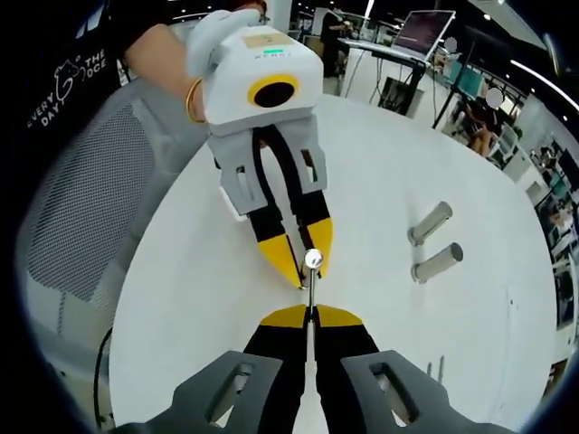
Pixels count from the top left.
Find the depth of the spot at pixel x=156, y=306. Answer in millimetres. 139 millimetres
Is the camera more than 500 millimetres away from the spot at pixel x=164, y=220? no
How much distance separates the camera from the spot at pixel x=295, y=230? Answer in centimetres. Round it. 20 centimetres
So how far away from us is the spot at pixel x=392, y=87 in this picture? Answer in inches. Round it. 65 inches
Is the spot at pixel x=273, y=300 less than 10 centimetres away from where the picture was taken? no
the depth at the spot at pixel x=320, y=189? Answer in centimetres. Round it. 14 centimetres
